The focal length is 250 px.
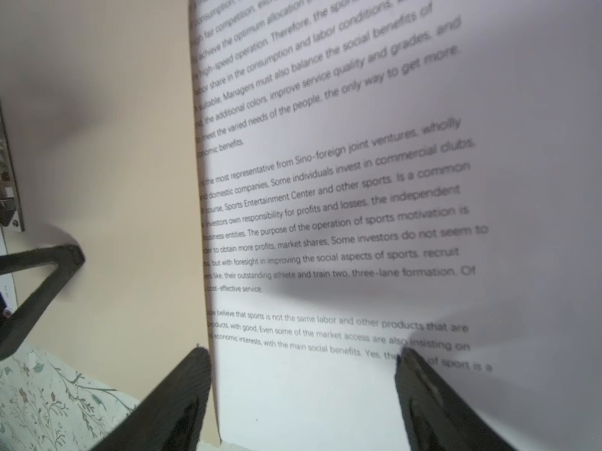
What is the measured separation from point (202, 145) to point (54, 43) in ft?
0.41

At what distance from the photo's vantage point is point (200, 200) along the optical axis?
12.4 centimetres

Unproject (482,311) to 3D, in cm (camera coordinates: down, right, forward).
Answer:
(2.6, 6.0, 8.2)

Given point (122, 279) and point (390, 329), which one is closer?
point (390, 329)

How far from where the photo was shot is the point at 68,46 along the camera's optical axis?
14.4cm

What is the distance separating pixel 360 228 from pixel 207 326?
0.10 metres

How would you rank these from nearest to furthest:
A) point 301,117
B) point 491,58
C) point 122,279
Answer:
1. point 491,58
2. point 301,117
3. point 122,279

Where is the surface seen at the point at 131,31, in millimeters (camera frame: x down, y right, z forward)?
(-89, -83, 122)

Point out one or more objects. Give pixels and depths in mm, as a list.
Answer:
- folder (101,156): 149 mm
- text sheet (375,176): 89 mm

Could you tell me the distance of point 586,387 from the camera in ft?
0.24

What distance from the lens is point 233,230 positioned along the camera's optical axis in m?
0.12

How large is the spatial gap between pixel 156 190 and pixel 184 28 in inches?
2.89

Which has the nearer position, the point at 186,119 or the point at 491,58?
the point at 491,58

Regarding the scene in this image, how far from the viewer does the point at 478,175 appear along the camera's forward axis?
7.6 cm

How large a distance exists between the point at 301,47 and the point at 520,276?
4.01 inches

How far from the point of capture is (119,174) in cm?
14.5

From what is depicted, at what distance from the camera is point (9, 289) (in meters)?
0.25

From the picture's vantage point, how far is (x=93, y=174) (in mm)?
156
